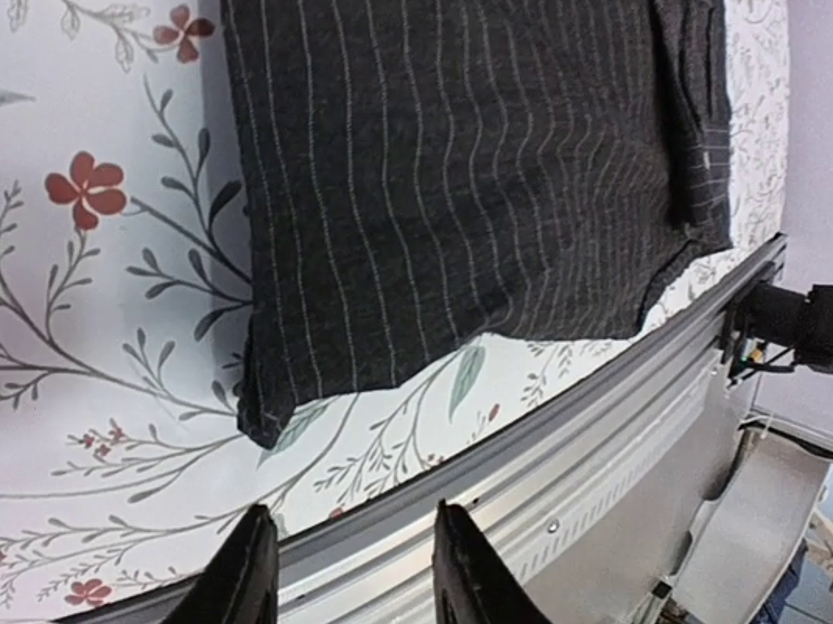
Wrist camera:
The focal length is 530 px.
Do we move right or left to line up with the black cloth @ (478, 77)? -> right
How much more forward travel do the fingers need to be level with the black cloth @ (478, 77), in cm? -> 11.2 cm
